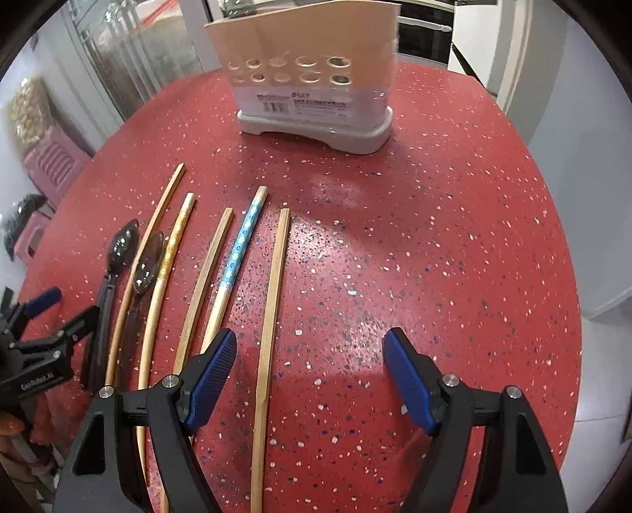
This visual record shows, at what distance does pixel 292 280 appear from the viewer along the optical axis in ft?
0.469

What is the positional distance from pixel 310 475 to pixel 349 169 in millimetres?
207

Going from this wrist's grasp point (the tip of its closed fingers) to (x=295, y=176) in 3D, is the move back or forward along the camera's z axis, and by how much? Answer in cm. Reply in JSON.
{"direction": "forward", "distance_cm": 5.2}

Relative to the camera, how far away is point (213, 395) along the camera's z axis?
0.080 metres

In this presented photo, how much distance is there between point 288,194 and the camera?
0.174m

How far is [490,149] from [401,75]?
0.214 meters

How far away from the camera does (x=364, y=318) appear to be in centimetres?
12.8

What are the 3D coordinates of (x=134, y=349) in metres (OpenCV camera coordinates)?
(-0.123, 0.056, 0.133)

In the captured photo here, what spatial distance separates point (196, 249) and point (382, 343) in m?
0.138

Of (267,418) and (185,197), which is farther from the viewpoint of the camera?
(185,197)

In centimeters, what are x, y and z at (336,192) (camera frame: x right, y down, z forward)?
(2.0, -5.6, 16.9)

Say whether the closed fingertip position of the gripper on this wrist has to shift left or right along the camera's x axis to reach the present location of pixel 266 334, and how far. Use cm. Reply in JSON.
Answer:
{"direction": "left", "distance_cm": 2.4}

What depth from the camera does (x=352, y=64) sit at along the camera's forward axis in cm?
11.8

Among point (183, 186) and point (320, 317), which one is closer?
point (320, 317)

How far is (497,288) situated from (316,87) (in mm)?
190

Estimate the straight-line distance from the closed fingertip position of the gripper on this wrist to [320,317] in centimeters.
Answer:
1.2

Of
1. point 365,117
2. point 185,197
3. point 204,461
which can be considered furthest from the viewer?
point 185,197

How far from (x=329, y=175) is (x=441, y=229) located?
9.3 centimetres

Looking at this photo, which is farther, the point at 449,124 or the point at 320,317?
the point at 449,124

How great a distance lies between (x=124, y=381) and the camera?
0.402 ft

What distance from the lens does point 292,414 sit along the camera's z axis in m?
0.110

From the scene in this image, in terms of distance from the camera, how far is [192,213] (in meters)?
0.180

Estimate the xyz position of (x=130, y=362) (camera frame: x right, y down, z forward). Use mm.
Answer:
(-127, 66, 129)

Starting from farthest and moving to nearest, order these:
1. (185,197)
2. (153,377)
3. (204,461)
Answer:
(185,197), (153,377), (204,461)

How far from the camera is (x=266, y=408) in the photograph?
11.1cm

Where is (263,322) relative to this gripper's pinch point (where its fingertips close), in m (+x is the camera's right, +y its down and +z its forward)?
(-0.027, -0.006, 0.005)

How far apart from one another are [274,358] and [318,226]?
0.286 feet
